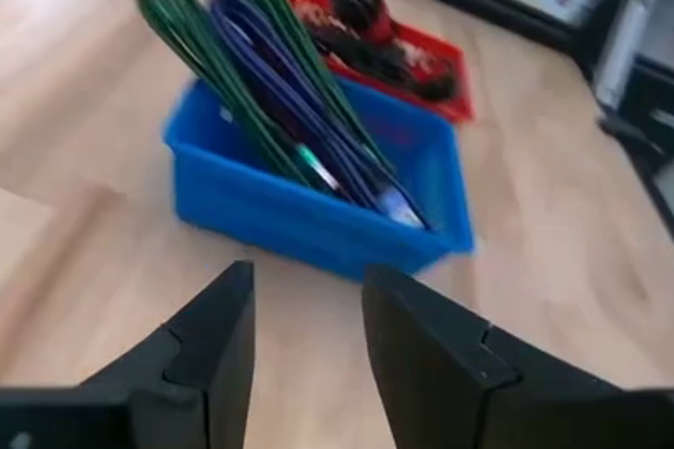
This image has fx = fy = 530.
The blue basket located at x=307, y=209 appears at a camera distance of 24 centimeters.
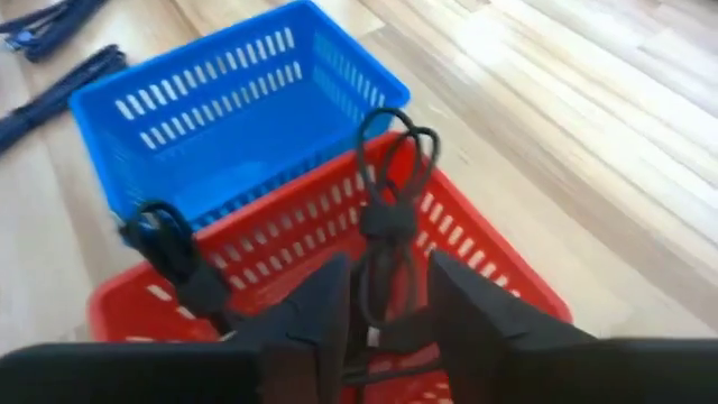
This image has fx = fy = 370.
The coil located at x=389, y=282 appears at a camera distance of 15 centimeters.
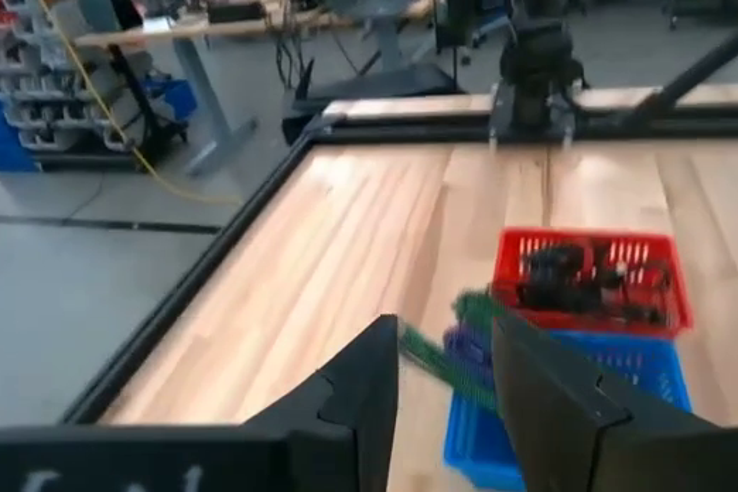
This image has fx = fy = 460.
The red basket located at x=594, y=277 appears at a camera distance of 39 centimeters.
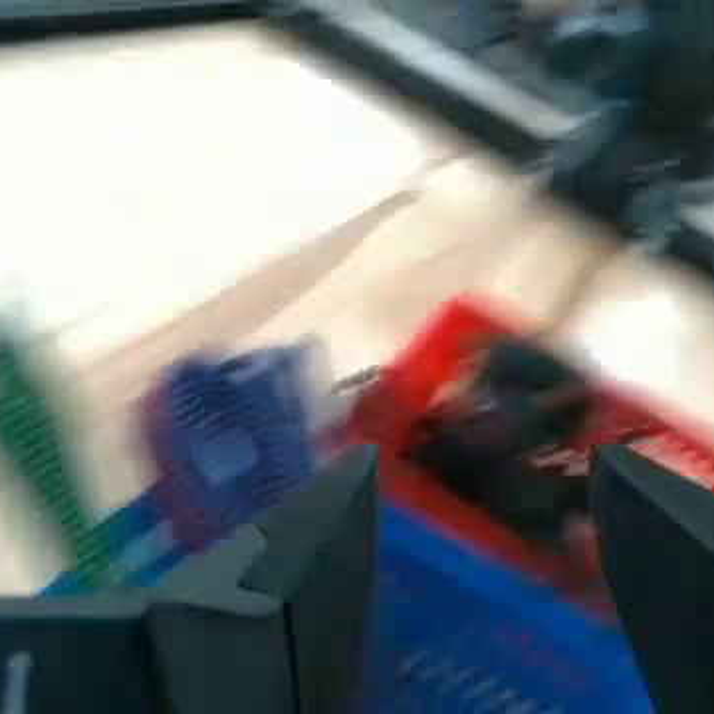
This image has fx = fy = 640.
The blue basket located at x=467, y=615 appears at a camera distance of 18 centimeters.
